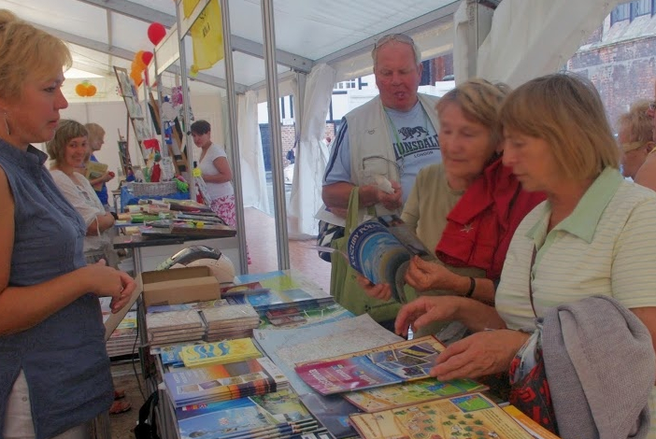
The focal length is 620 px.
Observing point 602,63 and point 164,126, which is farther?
point 164,126

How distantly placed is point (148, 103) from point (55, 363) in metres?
4.99

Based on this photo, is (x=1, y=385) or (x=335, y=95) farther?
(x=335, y=95)

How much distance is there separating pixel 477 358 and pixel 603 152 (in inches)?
19.1

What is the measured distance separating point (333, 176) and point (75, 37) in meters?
10.2

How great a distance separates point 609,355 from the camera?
3.35 feet

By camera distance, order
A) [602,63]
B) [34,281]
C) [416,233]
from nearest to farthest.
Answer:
[34,281] < [416,233] < [602,63]

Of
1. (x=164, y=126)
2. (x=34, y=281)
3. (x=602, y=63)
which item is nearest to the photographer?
(x=34, y=281)

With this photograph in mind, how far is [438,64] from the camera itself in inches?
211

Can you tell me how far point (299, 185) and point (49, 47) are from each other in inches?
297

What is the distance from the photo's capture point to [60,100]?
1.37m

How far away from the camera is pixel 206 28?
11.4 feet

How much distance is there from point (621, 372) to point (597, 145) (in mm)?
457

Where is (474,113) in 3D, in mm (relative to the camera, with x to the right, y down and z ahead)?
(375, -272, 1578)

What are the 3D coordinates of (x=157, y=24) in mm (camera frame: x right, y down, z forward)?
(-1820, -2080, 6684)

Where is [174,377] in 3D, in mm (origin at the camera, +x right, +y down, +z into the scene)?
(-334, 345, 1340)

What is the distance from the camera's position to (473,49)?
3521mm

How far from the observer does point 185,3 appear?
4213 millimetres

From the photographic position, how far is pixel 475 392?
3.87 ft

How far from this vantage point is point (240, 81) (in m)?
10.5

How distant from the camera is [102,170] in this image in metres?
5.55

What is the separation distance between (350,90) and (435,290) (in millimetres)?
8857

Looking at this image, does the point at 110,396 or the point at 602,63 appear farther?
the point at 602,63
